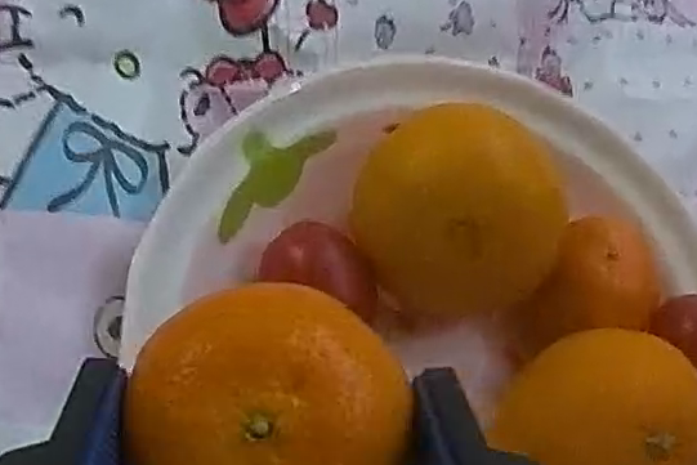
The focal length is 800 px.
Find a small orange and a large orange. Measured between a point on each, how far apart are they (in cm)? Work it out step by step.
Small orange: at (615, 414), depth ~ 18.3 cm
Large orange: at (263, 402), depth ~ 10.3 cm
Offset in the image plane ~ 9.4 cm
Depth offset = 18.3 - 10.3 = 8.0 cm
Distance = sqrt(offset in the image plane**2 + depth offset**2) = sqrt(9.4**2 + 8.0**2) = 12.3 cm
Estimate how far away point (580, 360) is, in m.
0.196
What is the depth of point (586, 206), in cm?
25.6
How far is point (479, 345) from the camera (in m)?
0.240
